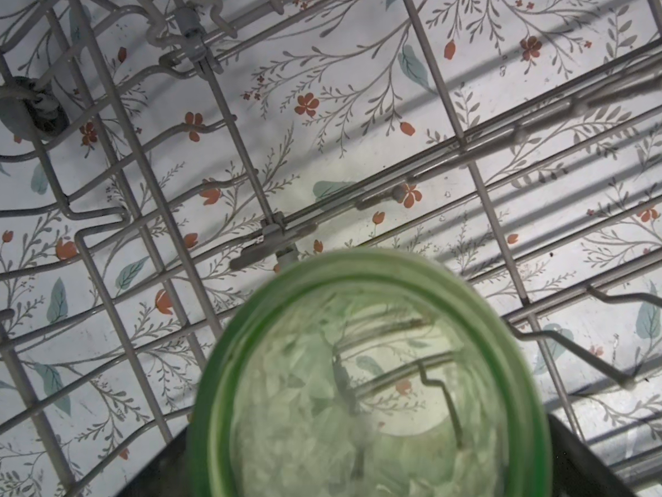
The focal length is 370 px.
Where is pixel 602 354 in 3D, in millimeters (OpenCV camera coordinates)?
(167, 60, 216)

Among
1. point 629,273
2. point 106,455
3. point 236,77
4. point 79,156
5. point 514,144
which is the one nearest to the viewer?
point 629,273

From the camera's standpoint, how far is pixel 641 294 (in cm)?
20.8

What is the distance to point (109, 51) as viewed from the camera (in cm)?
25.0

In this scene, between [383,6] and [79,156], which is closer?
[383,6]

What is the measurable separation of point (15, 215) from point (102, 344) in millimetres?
94

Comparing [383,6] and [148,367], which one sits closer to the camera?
[383,6]

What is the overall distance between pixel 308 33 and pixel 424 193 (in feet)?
0.38

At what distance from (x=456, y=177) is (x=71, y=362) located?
0.28 metres

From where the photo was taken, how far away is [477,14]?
206 mm

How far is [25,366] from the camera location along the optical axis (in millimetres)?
287

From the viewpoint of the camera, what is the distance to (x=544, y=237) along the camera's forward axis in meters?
0.21

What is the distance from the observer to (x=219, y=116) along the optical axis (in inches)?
9.56

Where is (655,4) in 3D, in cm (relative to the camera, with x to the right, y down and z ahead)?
(18.3, -12.8, 18.3)

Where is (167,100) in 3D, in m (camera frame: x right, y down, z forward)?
(-0.103, -0.089, 0.248)

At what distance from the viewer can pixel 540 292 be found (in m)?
0.22

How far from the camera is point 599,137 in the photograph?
0.20 metres

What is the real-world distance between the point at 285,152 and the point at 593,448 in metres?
0.26

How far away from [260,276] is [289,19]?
0.496 feet

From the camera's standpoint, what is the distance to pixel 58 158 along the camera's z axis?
10.45 inches

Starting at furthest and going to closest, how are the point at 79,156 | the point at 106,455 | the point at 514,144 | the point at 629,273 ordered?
the point at 106,455, the point at 79,156, the point at 514,144, the point at 629,273

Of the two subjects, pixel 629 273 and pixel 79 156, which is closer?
pixel 629 273

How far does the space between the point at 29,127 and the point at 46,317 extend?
12.5cm
